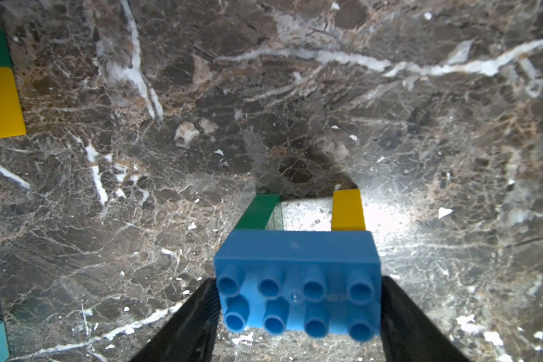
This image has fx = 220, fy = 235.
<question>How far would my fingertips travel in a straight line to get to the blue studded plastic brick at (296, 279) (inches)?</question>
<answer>Around 0.7in to the blue studded plastic brick at (296, 279).</answer>
